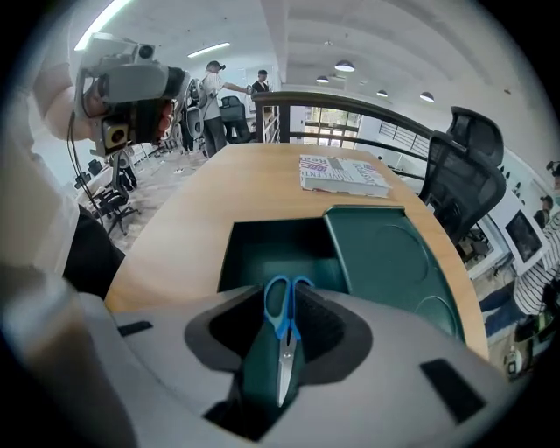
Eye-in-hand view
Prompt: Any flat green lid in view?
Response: yep

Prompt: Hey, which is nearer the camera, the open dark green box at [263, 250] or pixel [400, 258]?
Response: pixel [400, 258]

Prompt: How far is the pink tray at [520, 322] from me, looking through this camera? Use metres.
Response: There isn't a pink tray in this view.

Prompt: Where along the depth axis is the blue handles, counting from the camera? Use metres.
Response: 0.151 m

